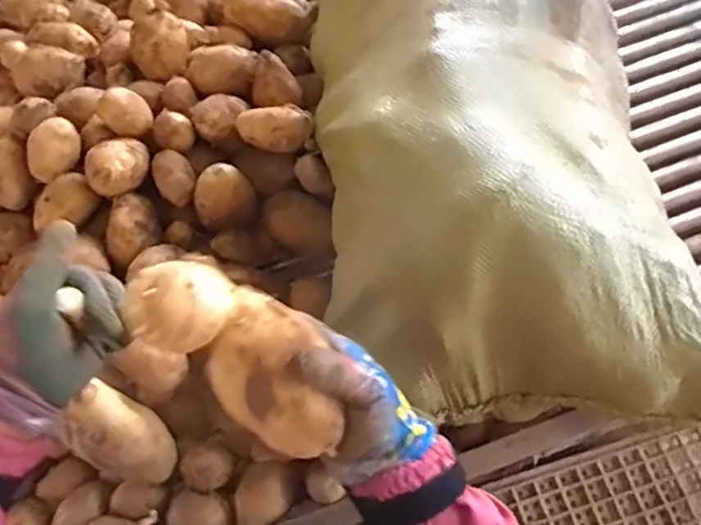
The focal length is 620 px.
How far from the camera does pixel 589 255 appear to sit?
520 mm

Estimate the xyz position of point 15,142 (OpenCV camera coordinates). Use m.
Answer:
(-0.381, -0.136, 0.701)

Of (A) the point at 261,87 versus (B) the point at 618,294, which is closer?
(B) the point at 618,294

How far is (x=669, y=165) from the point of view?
0.814 meters

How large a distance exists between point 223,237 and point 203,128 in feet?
0.430

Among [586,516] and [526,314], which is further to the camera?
[586,516]

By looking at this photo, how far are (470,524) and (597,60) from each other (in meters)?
0.487

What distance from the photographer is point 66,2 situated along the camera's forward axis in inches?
35.11

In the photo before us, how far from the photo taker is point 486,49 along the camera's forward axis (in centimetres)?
61.1

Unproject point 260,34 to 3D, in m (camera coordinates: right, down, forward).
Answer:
(-0.123, -0.310, 0.837)

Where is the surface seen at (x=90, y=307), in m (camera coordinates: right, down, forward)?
(-0.185, 0.032, 0.439)

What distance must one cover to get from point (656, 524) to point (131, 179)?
43.84 inches

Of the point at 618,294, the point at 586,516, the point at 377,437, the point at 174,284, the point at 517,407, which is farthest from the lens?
the point at 586,516

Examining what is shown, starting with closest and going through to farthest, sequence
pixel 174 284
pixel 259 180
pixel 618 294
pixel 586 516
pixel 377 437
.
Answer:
pixel 174 284, pixel 377 437, pixel 618 294, pixel 259 180, pixel 586 516

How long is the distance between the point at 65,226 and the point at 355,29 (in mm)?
419

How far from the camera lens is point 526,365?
55.2 centimetres

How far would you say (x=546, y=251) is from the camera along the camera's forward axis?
0.509 meters

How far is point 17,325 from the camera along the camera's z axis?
1.383 feet

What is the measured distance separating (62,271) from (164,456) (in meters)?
0.244

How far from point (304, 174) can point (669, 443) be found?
3.188 feet

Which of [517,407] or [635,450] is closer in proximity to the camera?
[517,407]

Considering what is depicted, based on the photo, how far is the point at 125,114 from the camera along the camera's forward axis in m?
0.704

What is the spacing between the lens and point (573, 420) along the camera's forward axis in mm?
608
